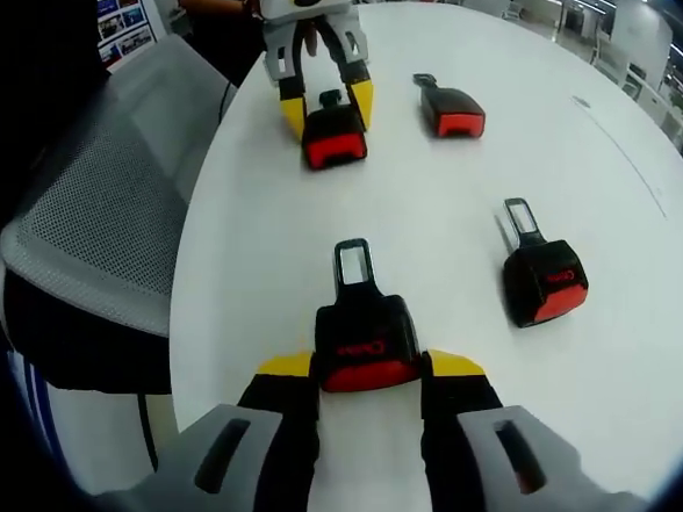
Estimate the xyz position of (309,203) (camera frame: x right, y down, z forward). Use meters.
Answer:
(-0.025, -0.041, 0.190)

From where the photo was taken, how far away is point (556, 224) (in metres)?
0.14

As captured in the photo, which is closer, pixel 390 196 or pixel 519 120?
pixel 390 196

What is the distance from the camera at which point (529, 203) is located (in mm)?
153

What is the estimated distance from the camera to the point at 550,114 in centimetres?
20.6

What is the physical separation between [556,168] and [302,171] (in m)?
0.25

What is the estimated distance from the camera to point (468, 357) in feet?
0.39

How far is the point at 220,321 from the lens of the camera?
0.16 meters

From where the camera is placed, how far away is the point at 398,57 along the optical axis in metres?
0.33

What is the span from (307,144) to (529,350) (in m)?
0.22

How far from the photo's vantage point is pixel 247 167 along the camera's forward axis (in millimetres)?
231

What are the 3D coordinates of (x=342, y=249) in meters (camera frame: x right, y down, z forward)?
(0.000, -0.005, 0.159)

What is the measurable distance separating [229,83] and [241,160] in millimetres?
294

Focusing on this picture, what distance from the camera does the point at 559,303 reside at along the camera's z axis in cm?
9.6

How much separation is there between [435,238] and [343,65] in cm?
18.3

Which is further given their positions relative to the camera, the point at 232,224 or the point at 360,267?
the point at 232,224

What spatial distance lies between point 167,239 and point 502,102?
1.445 ft

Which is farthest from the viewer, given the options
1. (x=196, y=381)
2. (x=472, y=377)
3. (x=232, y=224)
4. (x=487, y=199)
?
(x=232, y=224)

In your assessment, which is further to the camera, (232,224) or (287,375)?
(232,224)

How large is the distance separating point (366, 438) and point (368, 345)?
58mm

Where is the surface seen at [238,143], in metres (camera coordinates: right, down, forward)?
(-0.129, -0.137, 0.262)

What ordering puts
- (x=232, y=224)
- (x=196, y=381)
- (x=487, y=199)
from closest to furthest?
(x=196, y=381)
(x=487, y=199)
(x=232, y=224)

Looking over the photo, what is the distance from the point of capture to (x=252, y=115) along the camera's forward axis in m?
0.29
